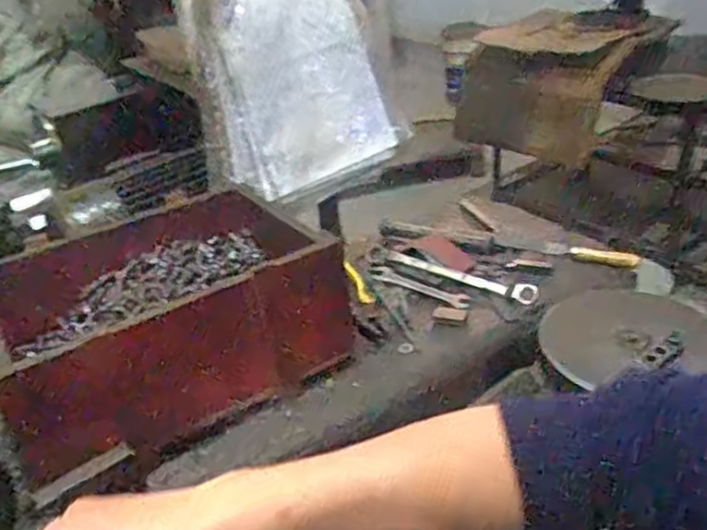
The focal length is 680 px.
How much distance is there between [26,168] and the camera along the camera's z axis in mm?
1321

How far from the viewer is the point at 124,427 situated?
686mm

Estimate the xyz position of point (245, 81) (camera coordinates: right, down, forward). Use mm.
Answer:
(-148, -250, 924)

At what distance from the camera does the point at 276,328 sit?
0.794 m

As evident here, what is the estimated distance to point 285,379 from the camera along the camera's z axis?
76.8cm

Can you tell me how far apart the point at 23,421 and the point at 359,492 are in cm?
44.1

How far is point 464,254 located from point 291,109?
318mm

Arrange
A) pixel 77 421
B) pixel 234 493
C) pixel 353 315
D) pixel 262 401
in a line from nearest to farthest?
pixel 234 493 → pixel 77 421 → pixel 262 401 → pixel 353 315

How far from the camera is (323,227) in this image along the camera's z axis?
103.4cm

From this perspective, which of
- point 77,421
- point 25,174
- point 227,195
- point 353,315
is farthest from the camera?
point 25,174

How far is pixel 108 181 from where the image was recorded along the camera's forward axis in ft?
3.160

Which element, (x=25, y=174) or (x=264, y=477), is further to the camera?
(x=25, y=174)

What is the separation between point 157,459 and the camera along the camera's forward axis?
2.251ft

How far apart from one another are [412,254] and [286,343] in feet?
0.841

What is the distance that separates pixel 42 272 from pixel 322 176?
1.333 ft

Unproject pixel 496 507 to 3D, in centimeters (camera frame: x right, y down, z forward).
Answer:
(7.5, 12.7, 35.5)

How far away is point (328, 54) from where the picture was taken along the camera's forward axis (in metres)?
0.961

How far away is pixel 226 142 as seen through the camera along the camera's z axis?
36.32 inches

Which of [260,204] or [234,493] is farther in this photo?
[260,204]

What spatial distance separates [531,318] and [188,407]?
16.29 inches

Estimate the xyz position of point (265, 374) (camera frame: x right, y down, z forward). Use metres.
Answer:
(-0.100, 0.124, 0.766)

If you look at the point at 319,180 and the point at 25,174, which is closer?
the point at 319,180

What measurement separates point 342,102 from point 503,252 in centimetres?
32.0
